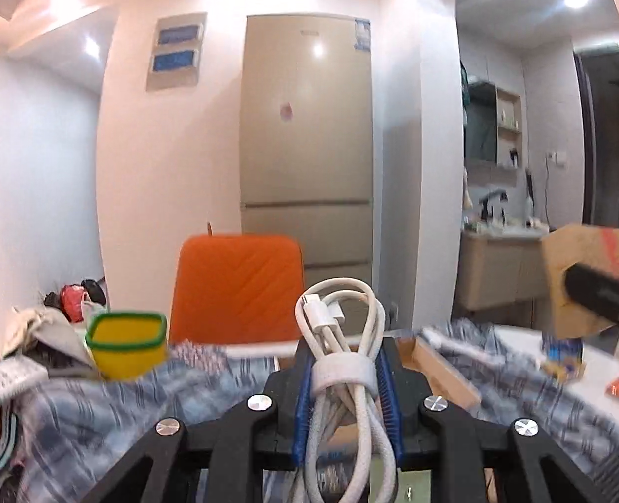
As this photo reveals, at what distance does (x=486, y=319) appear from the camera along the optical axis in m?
1.937

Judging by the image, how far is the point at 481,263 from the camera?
4.510 feet

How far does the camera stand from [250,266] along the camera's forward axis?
0.736m

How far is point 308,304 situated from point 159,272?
171.2 cm

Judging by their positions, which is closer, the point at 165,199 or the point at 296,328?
the point at 296,328

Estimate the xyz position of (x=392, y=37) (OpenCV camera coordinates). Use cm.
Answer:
(43.0, -122.4, 137.3)

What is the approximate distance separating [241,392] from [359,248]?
888mm

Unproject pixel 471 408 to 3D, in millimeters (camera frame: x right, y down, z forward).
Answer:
(195, 193, 299)

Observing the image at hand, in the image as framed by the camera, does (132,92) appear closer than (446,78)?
No

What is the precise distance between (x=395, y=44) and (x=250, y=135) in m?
1.028

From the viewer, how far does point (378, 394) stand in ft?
0.307

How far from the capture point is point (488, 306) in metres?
1.466

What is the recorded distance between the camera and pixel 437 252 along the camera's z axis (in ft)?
4.407

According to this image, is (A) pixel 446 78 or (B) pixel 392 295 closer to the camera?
(A) pixel 446 78

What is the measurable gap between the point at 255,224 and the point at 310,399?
1.060 metres

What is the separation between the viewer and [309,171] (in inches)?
43.84

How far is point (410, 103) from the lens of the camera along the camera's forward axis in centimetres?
128.7

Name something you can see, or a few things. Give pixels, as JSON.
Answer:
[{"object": "bundled white charging cable", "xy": [341, 382]}]
